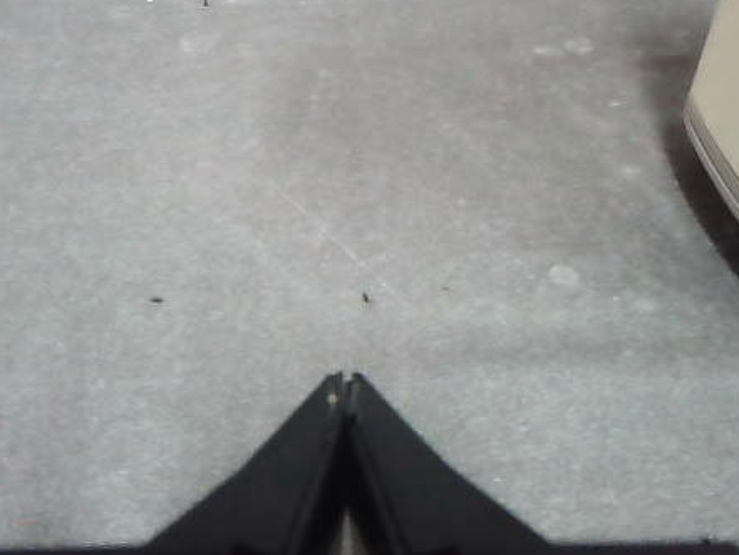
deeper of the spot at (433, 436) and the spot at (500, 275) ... The spot at (500, 275)
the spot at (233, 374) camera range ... 24 centimetres
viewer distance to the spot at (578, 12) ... 43 centimetres
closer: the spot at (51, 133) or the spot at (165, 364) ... The spot at (165, 364)
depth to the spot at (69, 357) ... 24 centimetres
